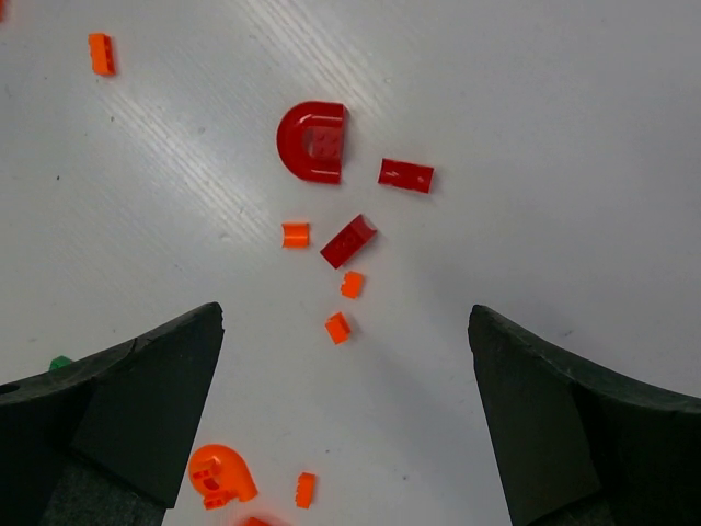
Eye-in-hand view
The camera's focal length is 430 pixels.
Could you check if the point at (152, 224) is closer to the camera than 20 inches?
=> Yes.
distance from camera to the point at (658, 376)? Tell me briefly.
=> Somewhere near 10.8 inches.
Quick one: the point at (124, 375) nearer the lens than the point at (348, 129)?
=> Yes.
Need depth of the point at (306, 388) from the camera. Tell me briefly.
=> Roughly 12.0 inches from the viewpoint.
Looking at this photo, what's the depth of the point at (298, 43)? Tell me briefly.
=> Roughly 10.4 inches.
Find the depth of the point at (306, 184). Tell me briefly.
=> Around 11.0 inches.
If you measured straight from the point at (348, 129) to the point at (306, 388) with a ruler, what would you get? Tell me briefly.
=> Looks like 7.0 inches.
